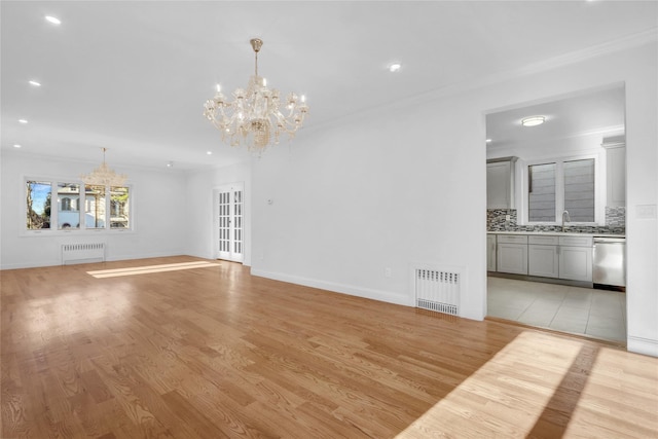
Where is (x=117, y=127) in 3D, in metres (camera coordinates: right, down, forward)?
(-3.63, -1.57, 5.20)

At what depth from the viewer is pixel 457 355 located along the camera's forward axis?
2.61 metres

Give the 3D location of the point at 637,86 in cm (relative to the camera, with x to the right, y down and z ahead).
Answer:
(274, -117, 268)

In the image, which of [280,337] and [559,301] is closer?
[280,337]

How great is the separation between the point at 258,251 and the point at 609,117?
6.30 metres

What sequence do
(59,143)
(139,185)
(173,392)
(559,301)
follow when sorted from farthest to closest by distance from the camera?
(139,185) → (59,143) → (559,301) → (173,392)

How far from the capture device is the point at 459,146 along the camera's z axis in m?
3.66

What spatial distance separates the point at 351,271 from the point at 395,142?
6.66ft

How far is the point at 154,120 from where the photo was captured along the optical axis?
486cm

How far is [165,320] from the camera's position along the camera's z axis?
355 cm

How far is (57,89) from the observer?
367 cm

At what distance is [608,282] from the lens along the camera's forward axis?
4910 mm

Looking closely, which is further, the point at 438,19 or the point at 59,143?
the point at 59,143

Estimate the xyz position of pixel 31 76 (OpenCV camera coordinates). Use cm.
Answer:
(-327, -157, 333)

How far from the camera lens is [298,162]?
18.0 feet

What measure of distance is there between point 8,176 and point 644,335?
11314 mm

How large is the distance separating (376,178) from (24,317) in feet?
15.7

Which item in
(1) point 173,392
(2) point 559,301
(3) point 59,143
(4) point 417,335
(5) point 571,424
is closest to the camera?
(5) point 571,424

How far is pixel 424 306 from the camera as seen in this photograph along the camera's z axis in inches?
155

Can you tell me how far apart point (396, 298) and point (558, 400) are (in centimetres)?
228

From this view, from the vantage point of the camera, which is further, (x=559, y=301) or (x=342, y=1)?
(x=559, y=301)

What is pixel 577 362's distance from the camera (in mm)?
2479

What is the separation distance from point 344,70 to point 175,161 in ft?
21.6
